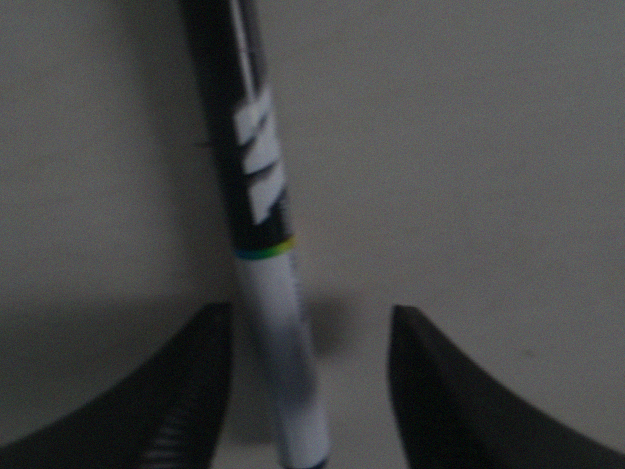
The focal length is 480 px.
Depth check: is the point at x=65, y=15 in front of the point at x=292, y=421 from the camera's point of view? yes
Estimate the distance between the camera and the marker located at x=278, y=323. 117 mm from the camera.
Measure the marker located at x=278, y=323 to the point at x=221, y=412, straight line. It comes to 23 mm.
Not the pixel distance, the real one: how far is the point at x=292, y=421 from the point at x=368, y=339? Just about 29 mm.
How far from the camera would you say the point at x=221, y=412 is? Looks like 109 mm.
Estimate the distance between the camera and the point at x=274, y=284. Maybe 113 mm.
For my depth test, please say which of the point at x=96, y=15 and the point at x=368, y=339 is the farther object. The point at x=368, y=339 is further.
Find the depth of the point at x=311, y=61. 108 mm, roughly.
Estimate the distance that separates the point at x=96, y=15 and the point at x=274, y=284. About 70 mm.
